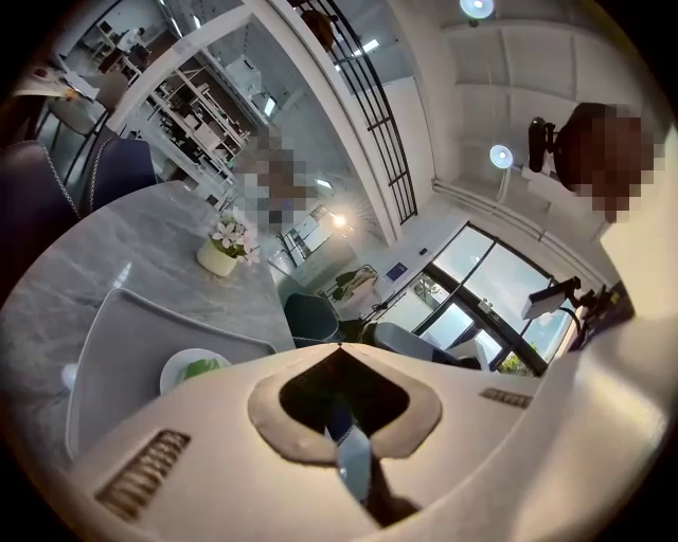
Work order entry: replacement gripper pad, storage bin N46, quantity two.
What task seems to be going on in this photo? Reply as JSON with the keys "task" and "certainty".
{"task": "handling a green item on a white plate in a grey tray", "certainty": "low"}
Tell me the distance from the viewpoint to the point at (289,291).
Approx. 3.64 metres.
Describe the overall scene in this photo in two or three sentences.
A wide fisheye view shows a bright indoor space with a grey marbled table, dark chairs, glass partitions and large windows. On the table are a grey tray with a white plate holding something green, and a white pot of pale pink and white flowers. A pale device with a dark opening fills the foreground, and parts of the background are pixelated.
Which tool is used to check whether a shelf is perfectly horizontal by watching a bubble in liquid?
A spirit level is used to check whether a shelf is horizontal.
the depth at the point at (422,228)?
Approx. 4.09 metres.
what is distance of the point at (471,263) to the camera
Approx. 3.25 metres.
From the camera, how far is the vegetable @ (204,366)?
Approx. 0.18 metres.
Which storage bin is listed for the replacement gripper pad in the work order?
The replacement gripper pad is listed in storage bin N46.
